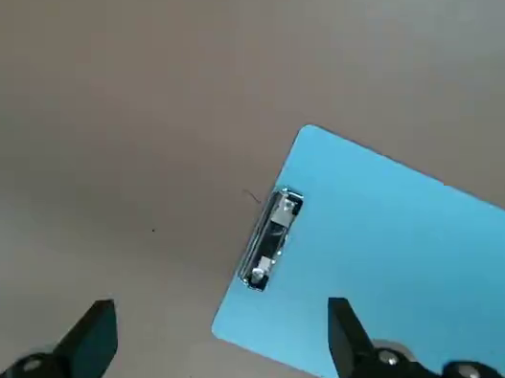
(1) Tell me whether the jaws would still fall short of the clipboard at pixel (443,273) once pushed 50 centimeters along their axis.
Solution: No
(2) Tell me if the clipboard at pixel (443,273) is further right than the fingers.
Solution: Yes
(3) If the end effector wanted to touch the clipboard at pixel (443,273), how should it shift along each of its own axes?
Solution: 19.4 centimeters right, 6.3 centimeters down, 18.6 centimeters forward
